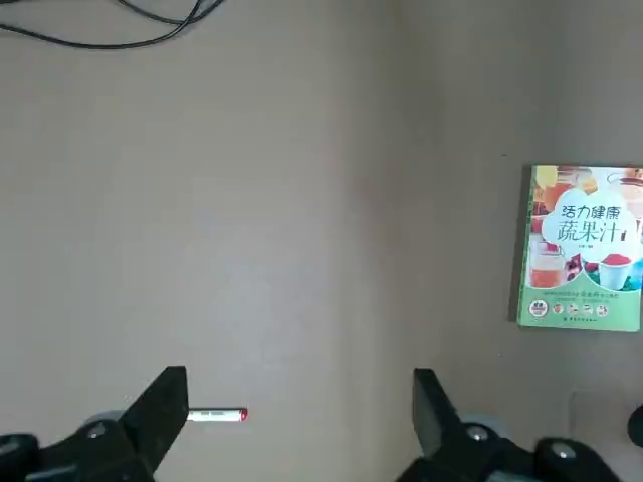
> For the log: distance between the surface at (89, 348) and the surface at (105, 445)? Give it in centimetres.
60.3
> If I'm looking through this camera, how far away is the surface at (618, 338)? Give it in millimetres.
599
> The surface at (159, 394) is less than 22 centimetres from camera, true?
yes
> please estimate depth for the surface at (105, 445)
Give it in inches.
3.6
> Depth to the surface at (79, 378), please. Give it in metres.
0.603
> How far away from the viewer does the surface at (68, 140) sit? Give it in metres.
0.556
